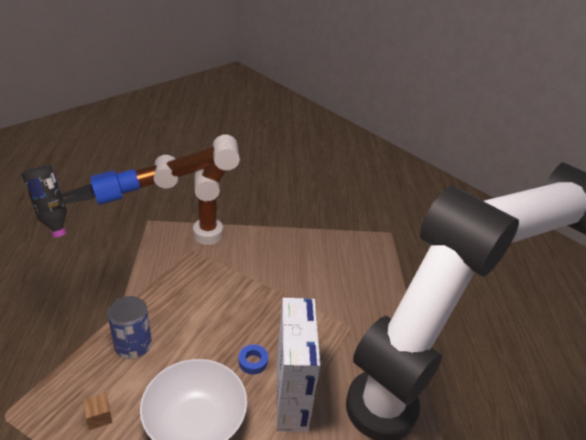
[INFO] the cube at (97, 411) distance from lens (mm): 936
[INFO] the surface at (188, 394) distance from lens (mm): 1013
[INFO] the box at (297, 365) distance from lens (mm): 852
[INFO] the surface at (179, 409) distance from lens (mm): 990
[INFO] the can at (130, 326) distance from lens (mm): 1009
